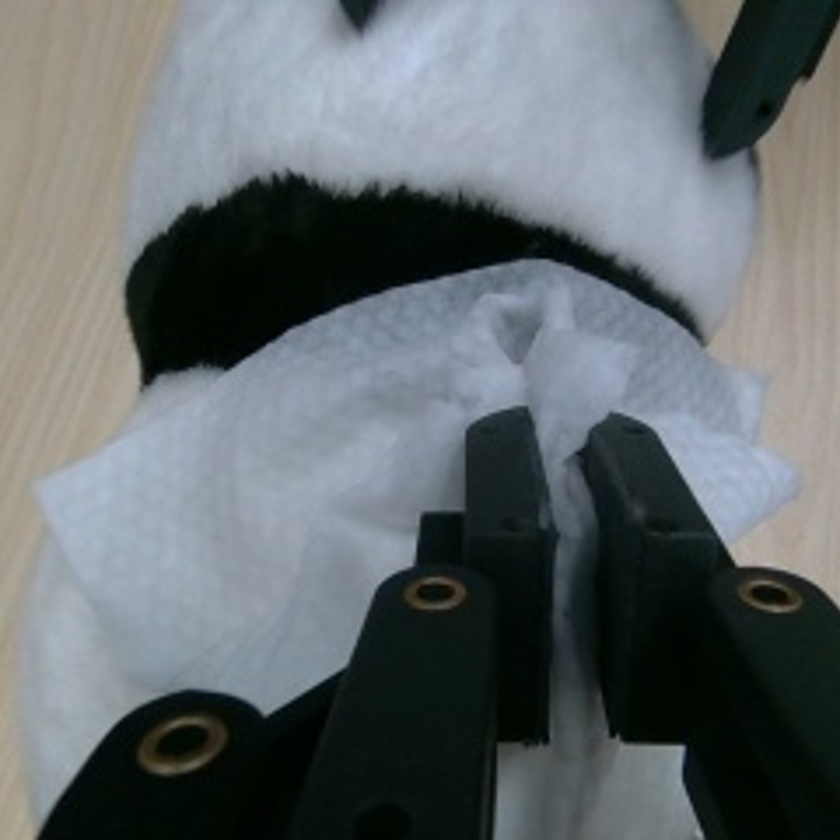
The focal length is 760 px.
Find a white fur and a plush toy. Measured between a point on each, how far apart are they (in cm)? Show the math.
White fur: pixel (516, 103), depth ≈ 12.6 cm
Plush toy: pixel (418, 159), depth ≈ 12.4 cm
Gap in the image plane ≈ 1.9 cm
Depth gap = 12.6 - 12.4 = 0.2 cm
Straight-line distance = sqrt(gap in the image plane^2 + depth gap^2) = sqrt(1.9^2 + 0.2^2) = 1.9 cm
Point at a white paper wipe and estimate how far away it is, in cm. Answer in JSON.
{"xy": [236, 519], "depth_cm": 10.3}
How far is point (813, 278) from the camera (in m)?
0.249
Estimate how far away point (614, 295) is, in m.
0.117
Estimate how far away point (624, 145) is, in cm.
13.3
